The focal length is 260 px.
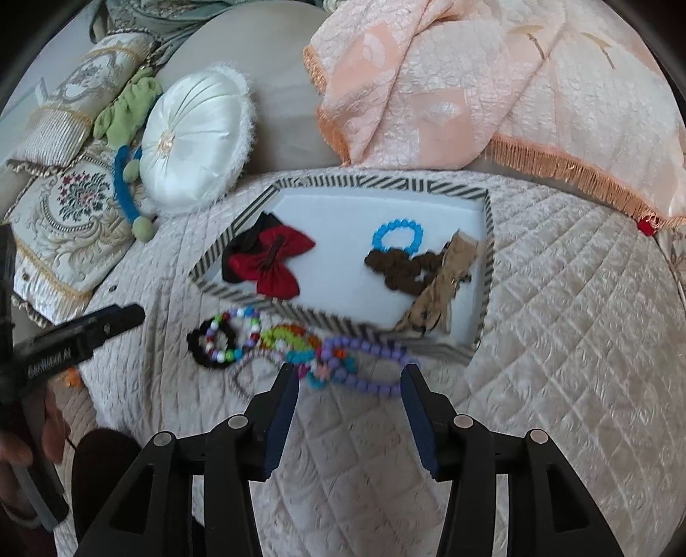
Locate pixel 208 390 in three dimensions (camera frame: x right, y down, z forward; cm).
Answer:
(-13.3, 8.4, 22.3)

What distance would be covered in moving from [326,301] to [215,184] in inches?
15.52

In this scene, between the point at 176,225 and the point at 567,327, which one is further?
the point at 176,225

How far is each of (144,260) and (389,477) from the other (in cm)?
58.8

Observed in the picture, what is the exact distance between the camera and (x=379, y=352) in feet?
0.70

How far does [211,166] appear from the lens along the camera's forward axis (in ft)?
1.41

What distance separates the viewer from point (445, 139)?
346 millimetres

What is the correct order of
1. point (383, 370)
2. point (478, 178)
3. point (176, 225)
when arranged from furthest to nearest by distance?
point (176, 225)
point (478, 178)
point (383, 370)

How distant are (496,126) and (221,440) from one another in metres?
0.47

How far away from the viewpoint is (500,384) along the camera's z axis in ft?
0.58

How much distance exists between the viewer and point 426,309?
0.20 metres

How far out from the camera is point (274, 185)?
0.40m

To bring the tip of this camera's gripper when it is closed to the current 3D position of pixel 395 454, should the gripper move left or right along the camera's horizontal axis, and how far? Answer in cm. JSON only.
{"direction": "right", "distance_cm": 3.4}

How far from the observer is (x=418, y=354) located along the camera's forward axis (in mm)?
205

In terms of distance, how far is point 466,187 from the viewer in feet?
0.94

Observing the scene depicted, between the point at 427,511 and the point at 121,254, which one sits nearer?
the point at 427,511

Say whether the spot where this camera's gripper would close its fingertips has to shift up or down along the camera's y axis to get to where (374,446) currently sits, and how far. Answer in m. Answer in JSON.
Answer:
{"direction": "down", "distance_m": 0.065}

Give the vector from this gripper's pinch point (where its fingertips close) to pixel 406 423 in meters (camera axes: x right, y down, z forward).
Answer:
(0.043, 0.051, 0.047)

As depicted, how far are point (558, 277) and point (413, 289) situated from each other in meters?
0.17

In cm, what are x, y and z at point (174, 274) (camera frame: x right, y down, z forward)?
(-27.9, -4.9, 36.7)

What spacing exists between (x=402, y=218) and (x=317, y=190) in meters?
0.15

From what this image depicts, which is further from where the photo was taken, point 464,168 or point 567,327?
point 464,168

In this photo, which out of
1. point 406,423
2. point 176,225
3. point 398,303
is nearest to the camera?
point 406,423

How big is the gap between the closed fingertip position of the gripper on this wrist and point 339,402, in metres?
0.08

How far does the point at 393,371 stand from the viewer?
206 mm

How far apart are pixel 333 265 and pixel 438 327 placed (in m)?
0.14

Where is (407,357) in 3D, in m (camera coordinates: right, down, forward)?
(0.050, 0.043, 0.206)
